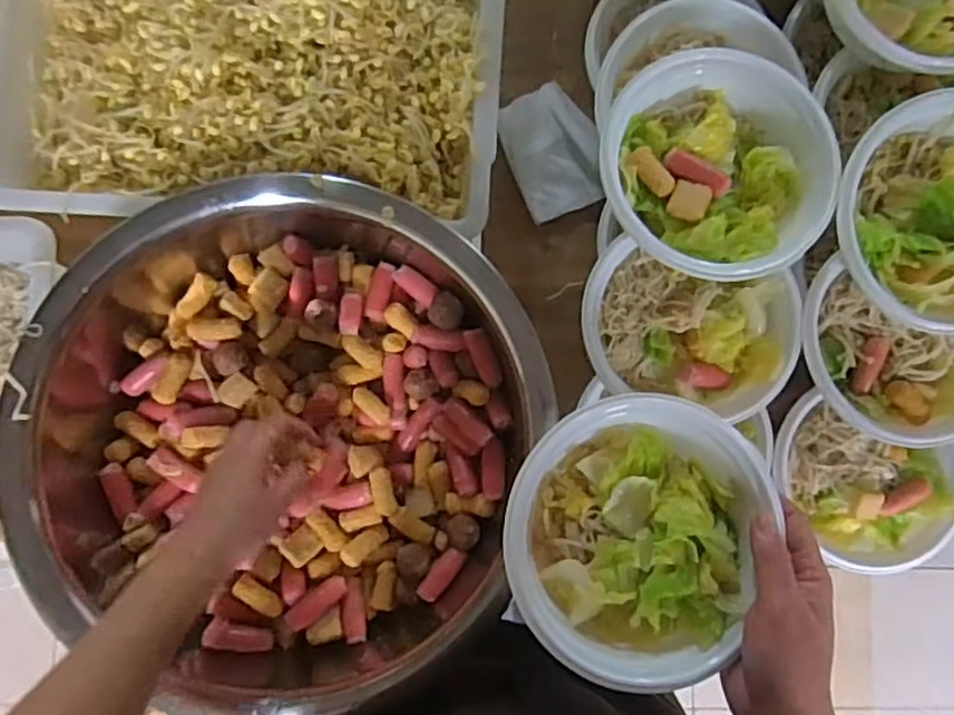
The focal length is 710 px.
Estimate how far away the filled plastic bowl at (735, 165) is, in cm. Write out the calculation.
Edge pixels: (599, 165), (841, 165)
Actual size: about 17.0 cm
Apparent size = 841 - 599 = 242 px
Distance = focal length * actual size / apparent size = 710 * 17.0 / 242 = 49.9 cm
